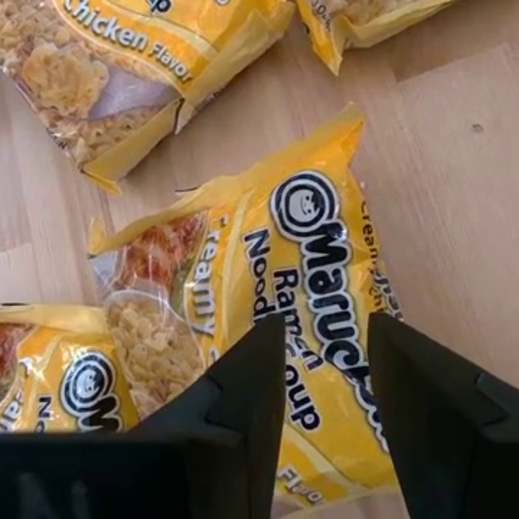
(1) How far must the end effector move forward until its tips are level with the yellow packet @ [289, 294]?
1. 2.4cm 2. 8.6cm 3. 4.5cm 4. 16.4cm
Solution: 3
